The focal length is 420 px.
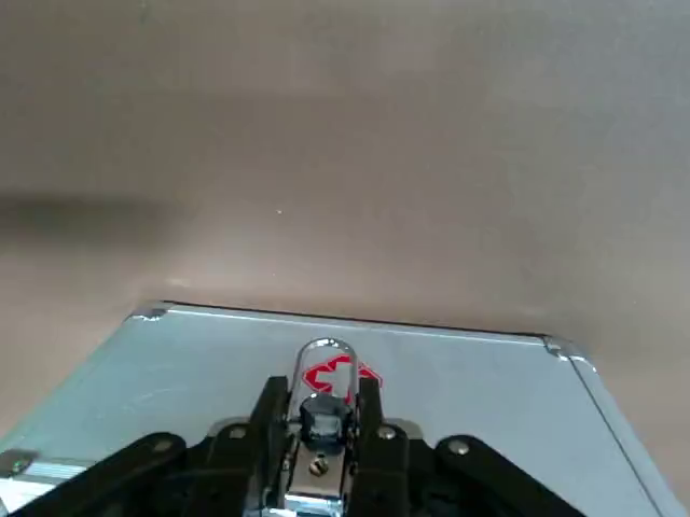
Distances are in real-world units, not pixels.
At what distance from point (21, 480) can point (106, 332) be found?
0.132 metres

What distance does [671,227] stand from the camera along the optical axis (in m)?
0.198

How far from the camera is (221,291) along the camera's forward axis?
9.27 inches

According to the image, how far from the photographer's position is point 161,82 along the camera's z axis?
0.190m

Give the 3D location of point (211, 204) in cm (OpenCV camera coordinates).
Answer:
(-6.9, -3.1, 21.4)

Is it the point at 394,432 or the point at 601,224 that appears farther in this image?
the point at 601,224

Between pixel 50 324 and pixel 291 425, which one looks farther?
pixel 50 324

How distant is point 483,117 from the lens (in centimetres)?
18.4

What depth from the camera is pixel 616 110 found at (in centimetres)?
17.8

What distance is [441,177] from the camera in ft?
0.648

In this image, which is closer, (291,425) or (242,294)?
(291,425)

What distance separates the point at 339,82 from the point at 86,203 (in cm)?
14.7

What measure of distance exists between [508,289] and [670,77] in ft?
0.372

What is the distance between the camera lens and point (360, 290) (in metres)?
0.228

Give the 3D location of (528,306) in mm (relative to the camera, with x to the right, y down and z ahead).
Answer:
(97, 23, 223)

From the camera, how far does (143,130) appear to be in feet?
0.658

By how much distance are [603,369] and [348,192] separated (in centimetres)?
17.7
